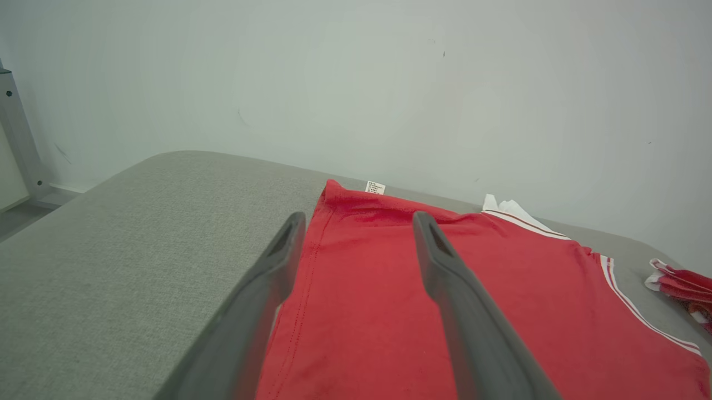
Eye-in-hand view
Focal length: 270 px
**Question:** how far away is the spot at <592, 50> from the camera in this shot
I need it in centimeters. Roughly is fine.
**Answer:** 54

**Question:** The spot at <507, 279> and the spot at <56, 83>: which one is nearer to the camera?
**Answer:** spot at <507, 279>

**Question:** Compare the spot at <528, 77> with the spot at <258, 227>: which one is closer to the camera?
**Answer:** spot at <258, 227>

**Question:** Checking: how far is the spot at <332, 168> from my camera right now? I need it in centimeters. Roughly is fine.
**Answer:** 65

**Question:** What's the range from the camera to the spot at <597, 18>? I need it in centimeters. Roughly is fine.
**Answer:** 51

